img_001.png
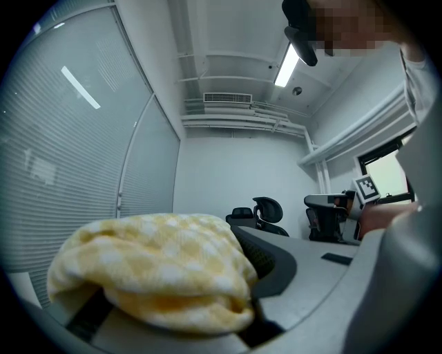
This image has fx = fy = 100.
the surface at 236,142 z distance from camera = 2.35 m.
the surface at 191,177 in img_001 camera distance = 2.00 m.
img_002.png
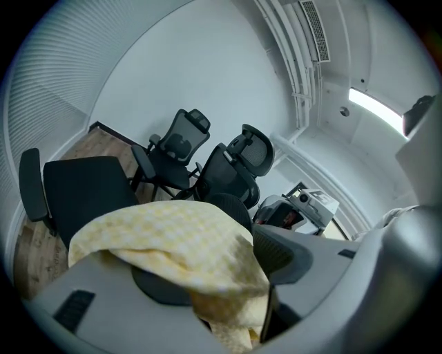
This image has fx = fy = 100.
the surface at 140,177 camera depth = 0.58 m.
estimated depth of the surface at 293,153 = 2.02 m.
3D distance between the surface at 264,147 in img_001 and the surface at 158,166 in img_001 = 2.23 m.
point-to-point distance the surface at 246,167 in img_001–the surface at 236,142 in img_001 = 0.65 m.
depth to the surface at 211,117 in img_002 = 1.53 m.
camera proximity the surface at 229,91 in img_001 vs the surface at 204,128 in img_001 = The surface at 229,91 in img_001.
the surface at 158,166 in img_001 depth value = 1.27 m.
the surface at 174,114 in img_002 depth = 1.27 m.
